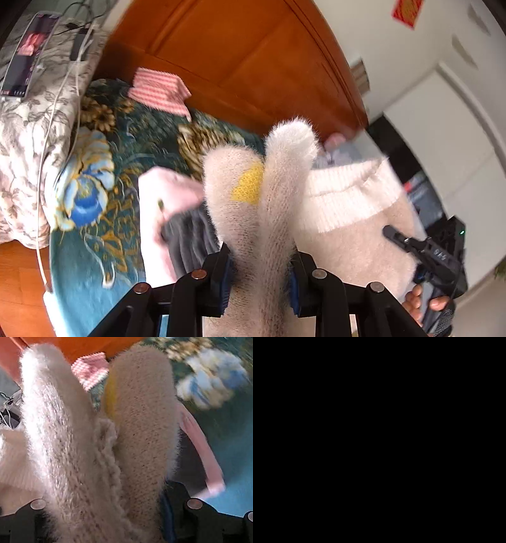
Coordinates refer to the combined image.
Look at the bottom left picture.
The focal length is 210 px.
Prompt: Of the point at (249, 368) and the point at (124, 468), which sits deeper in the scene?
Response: The point at (249, 368).

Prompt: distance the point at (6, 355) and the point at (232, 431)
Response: 749 millimetres.

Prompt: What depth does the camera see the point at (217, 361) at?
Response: 483 millimetres.

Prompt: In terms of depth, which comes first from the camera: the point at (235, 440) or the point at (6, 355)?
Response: The point at (235, 440).

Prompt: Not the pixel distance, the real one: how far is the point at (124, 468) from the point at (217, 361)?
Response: 505 millimetres.

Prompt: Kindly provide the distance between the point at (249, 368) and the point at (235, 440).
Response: 193 millimetres.

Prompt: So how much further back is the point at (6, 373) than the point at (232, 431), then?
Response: 287 millimetres.

